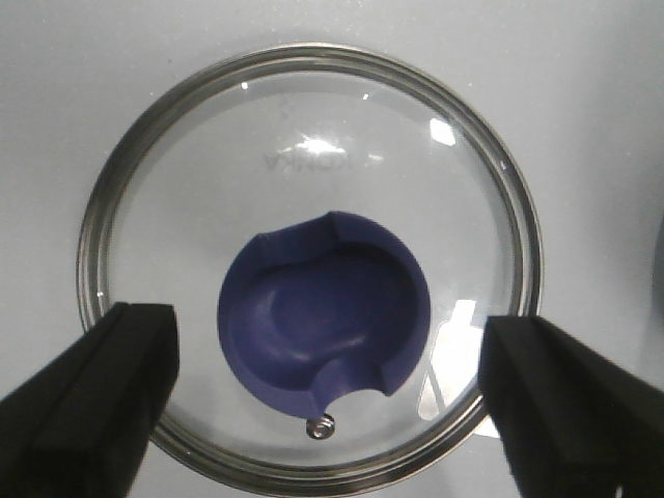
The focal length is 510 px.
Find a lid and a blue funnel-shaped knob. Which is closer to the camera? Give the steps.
Lid: at (280, 137), depth ≈ 20.0 cm
Blue funnel-shaped knob: at (326, 308), depth ≈ 15.4 cm
Compare the depths: 15.4 < 20.0
Closer: blue funnel-shaped knob
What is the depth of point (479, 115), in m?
0.200
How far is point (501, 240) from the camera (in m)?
0.210
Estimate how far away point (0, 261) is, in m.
0.197
